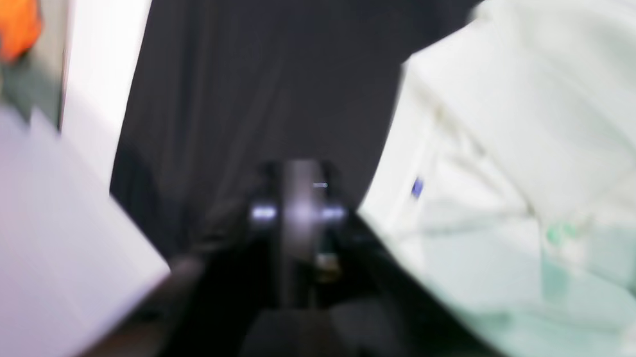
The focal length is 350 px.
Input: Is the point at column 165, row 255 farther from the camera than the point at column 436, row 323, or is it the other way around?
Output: the point at column 165, row 255
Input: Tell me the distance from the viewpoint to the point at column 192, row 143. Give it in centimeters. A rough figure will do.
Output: approximately 37 cm
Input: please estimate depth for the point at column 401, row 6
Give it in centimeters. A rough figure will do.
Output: approximately 23 cm
